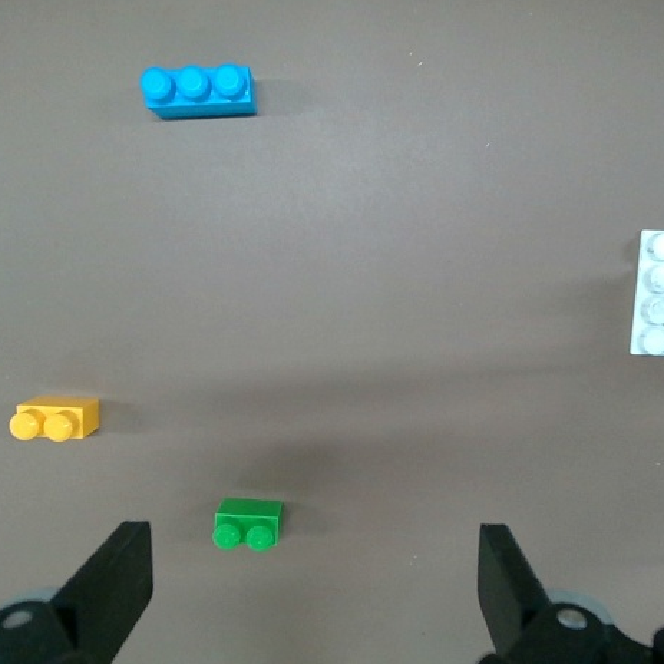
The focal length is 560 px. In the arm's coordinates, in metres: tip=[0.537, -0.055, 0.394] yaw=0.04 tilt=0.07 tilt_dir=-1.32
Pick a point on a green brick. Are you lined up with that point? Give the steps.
Green brick: at (251, 521)
Going straight down, the gripper lands at: (337, 326)
Offset right in the image ≈ -0.087 m
Offset up in the image ≈ -0.185 m
Image right, in the arm's axes = (cos(yaw), sin(yaw)) = (cos(0.04), sin(0.04)) = (0.999, 0.040)
Image up, in the arm's axes = (-sin(yaw), cos(yaw)) = (-0.040, 0.999)
Move = offset right × image right + offset up × image up = -0.087 × (0.999, 0.040) + (-0.185) × (-0.040, 0.999) = (-0.080, -0.188) m
Target = tip + move = (0.537, -0.055) + (-0.080, -0.188) = (0.457, -0.243) m
Length of the move = √((-0.080)² + (-0.188)²) = 0.204 m
Lined up (within 0.02 m)? 0.204 ≥ 0.02, so no
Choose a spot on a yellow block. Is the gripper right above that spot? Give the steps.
Yellow block: at (59, 419)
Going straight down, the gripper lands at: (337, 326)
Offset right in the image ≈ -0.260 m
Offset up in the image ≈ -0.075 m
Image right, in the arm's axes = (cos(yaw), sin(yaw)) = (cos(0.04), sin(0.04)) = (0.999, 0.040)
Image up, in the arm's axes = (-sin(yaw), cos(yaw)) = (-0.040, 0.999)
Move = offset right × image right + offset up × image up = -0.260 × (0.999, 0.040) + (-0.075) × (-0.040, 0.999) = (-0.257, -0.085) m
Target = tip + move = (0.537, -0.055) + (-0.257, -0.085) = (0.280, -0.140) m
Length of the move = √((-0.257)² + (-0.085)²) = 0.271 m
Lined up (within 0.02 m)? 0.271 ≥ 0.02, so no
